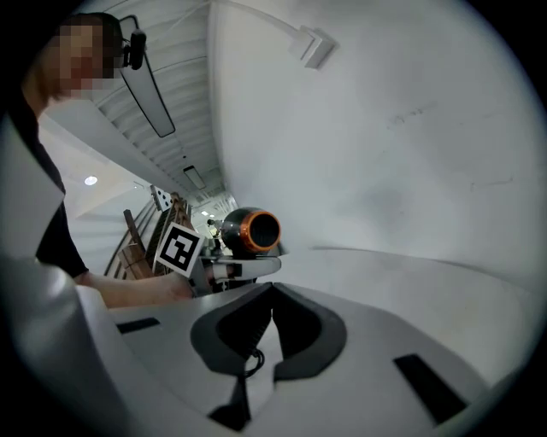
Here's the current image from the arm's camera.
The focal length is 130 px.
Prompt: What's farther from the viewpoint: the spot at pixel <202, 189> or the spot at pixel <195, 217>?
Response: spot at pixel <195, 217>

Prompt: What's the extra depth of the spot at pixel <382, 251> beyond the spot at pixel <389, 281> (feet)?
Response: 0.3

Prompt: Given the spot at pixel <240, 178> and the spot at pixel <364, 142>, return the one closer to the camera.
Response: spot at pixel <364, 142>

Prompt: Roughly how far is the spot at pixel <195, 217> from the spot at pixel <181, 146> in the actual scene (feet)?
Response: 13.9

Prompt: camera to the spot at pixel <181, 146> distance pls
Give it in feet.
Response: 5.4

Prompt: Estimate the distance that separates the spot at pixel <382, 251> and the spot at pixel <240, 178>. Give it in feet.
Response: 4.9

